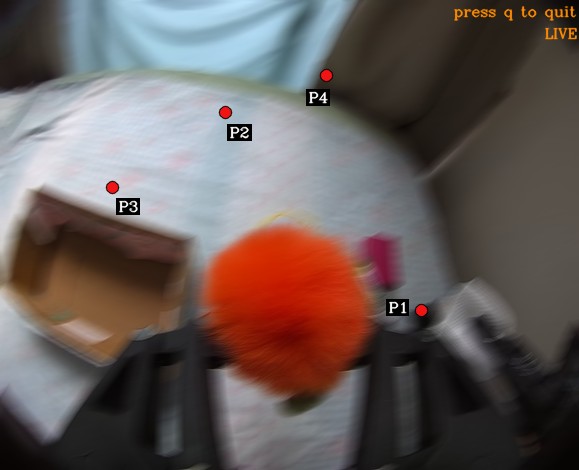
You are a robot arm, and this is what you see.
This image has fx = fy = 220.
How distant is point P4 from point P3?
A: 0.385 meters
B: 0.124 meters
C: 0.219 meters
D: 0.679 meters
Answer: D
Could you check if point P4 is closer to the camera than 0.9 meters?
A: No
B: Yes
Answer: B
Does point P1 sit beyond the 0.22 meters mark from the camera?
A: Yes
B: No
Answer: A
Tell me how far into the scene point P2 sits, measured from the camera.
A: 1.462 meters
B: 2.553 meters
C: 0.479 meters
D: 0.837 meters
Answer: C
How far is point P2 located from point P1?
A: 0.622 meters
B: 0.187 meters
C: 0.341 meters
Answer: A
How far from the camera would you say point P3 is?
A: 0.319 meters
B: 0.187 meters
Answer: A
